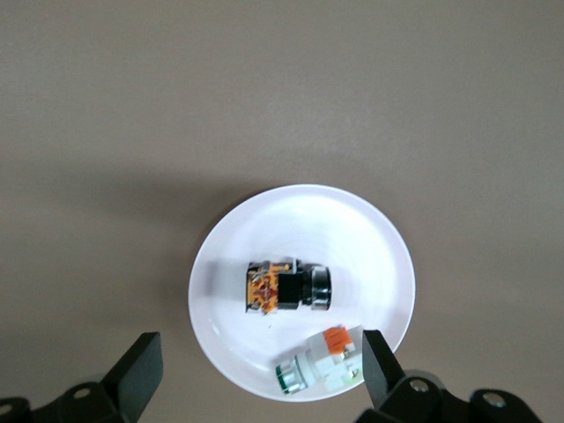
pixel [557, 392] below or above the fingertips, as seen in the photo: Below.
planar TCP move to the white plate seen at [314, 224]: Right: 3.7 centimetres / up: 3.6 centimetres.
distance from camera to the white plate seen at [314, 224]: 28.2 centimetres.
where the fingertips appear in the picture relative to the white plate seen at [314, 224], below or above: Below.
